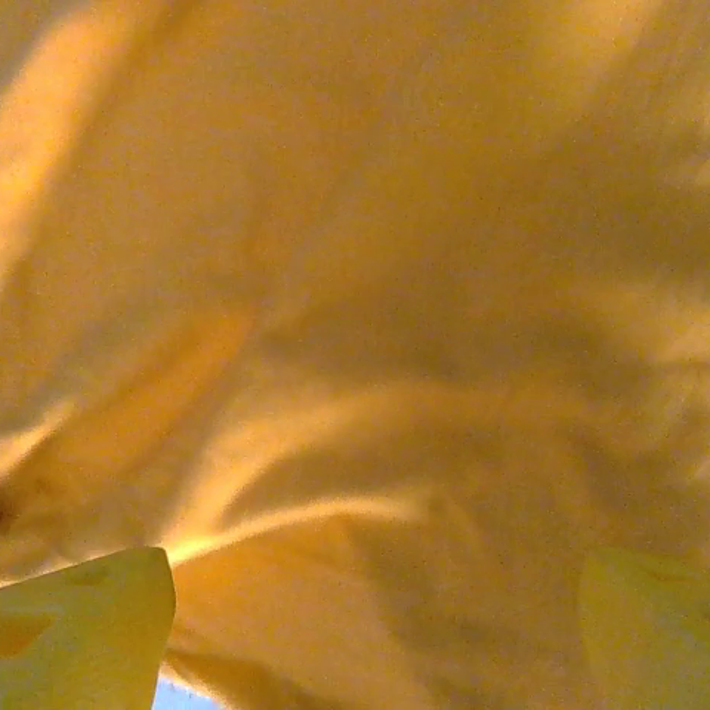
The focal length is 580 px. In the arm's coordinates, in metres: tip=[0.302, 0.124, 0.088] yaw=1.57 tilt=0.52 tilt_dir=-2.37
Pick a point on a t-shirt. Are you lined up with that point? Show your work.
T-shirt: at (380, 309)
Spot straight below the gripper: (468, 465)
Offset right in the image ≈ -0.023 m
Offset up in the image ≈ 0.042 m
Image right, in the arm's axes = (cos(yaw), sin(yaw)) = (cos(1.57), sin(1.57)) = (0.001, 1.000)
Image up, in the arm's axes = (-sin(yaw), cos(yaw)) = (-1.000, 0.001)
Move = offset right × image right + offset up × image up = -0.023 × (0.001, 1.000) + 0.042 × (-1.000, 0.001) = (-0.042, -0.023) m
Goal = tip + move = (0.302, 0.124) + (-0.042, -0.023) = (0.260, 0.101) m
Distance to move = √((-0.042)² + (-0.023)²) = 0.048 m
Lined up (within 0.02 m)? 0.048 ≥ 0.02, so no
